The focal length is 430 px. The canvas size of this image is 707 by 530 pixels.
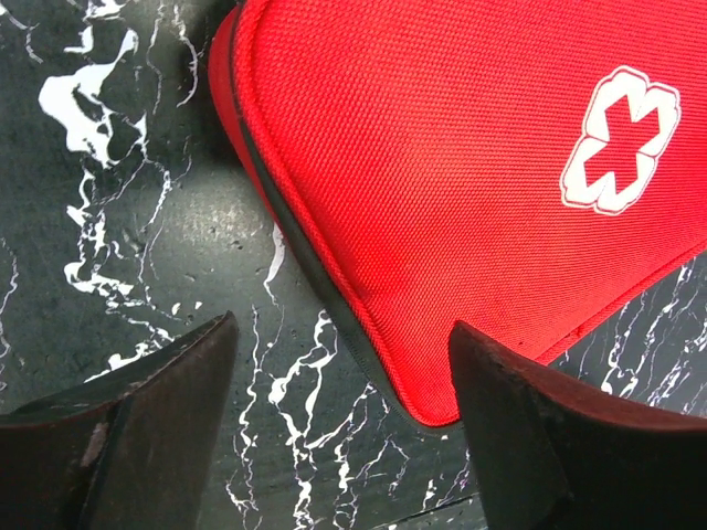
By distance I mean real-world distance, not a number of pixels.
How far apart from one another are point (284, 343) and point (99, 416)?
0.21 meters

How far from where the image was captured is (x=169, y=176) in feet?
0.68

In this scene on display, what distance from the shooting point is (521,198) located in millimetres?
161

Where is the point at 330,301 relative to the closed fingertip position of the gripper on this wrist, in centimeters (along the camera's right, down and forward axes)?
(-0.4, -0.6, 1.2)

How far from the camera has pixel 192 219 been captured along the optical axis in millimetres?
220

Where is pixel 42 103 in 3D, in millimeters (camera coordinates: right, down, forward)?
(-125, -68, 176)

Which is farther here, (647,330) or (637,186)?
(647,330)

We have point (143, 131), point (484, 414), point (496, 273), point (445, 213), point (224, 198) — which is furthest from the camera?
point (224, 198)

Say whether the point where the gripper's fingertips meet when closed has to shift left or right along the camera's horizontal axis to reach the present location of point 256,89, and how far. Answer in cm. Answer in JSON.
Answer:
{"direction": "left", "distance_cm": 2.2}

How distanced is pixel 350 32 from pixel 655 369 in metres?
0.55

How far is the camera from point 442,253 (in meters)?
0.16

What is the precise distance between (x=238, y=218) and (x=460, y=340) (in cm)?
14.2

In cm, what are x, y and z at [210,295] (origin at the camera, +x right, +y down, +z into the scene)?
(-7.5, 1.5, 24.1)

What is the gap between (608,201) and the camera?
0.18 metres

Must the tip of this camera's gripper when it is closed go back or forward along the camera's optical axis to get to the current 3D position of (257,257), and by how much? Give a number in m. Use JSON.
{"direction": "forward", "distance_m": 0.094}

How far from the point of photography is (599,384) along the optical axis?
45.6cm

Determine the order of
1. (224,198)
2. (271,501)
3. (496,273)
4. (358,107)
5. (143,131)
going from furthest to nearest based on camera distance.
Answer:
(271,501)
(224,198)
(143,131)
(496,273)
(358,107)

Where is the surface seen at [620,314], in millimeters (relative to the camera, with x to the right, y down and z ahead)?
(266, 45, 415)

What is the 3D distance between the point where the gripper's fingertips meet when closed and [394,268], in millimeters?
27

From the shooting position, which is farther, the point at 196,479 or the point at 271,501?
the point at 271,501

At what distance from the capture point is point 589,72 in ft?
0.49

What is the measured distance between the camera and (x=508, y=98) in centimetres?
14.3

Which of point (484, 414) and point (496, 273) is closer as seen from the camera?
point (484, 414)

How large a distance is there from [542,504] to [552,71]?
0.13 meters

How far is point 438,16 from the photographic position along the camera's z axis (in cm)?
12.5

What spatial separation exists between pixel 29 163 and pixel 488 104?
187mm

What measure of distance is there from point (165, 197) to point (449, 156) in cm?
13.9
